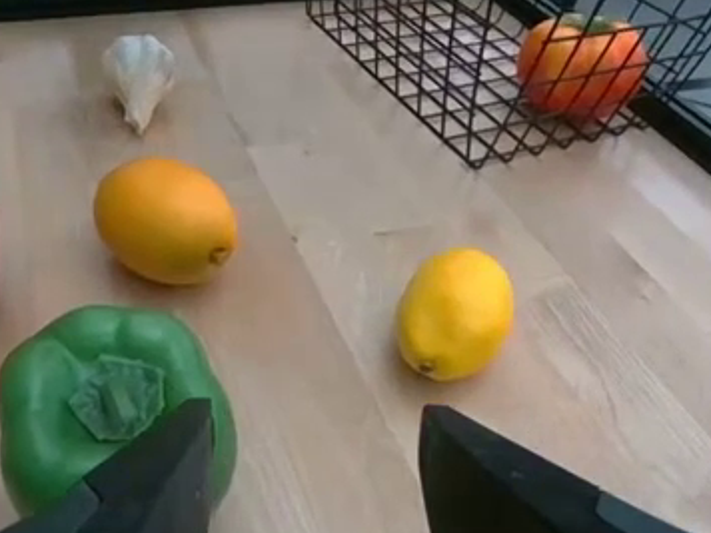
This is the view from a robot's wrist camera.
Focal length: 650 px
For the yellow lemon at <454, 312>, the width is 0.047 m.
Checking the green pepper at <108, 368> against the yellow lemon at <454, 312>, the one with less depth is the green pepper.
